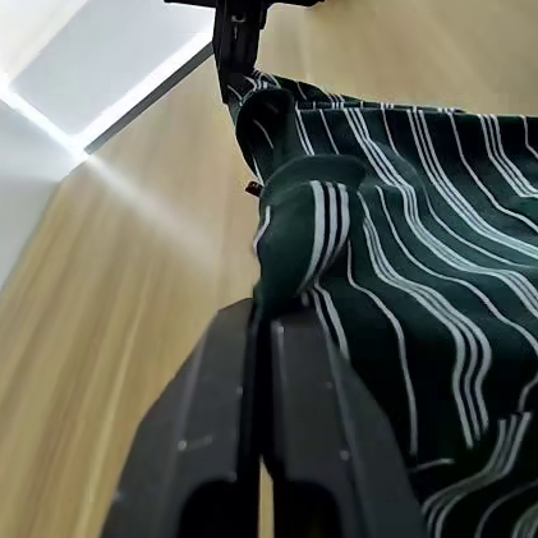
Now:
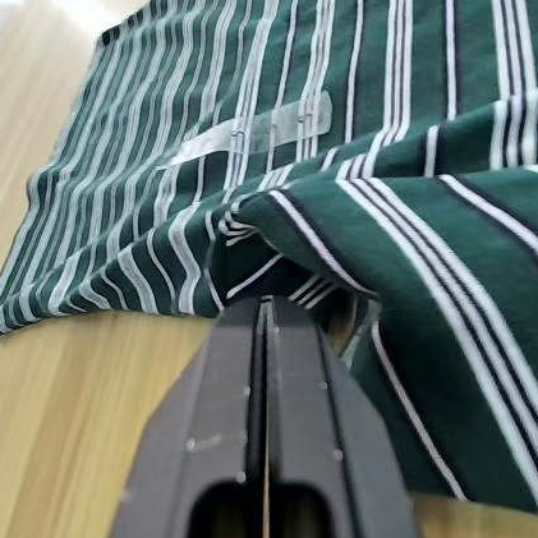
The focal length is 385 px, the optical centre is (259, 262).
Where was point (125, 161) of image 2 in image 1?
hidden
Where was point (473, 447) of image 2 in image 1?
on the gripper
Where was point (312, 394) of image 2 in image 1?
on the gripper
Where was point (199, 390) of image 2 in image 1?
on the gripper
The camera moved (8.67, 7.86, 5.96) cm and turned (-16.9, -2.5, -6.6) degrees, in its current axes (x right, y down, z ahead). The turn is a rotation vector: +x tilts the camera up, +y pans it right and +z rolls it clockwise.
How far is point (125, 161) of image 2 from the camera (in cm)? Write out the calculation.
In image 1: hidden, so can't triangulate
Depth ≈ 25.5 cm
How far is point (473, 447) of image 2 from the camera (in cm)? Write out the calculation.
In image 1: it moves with the camera, so can't triangulate
Depth ≈ 6.9 cm
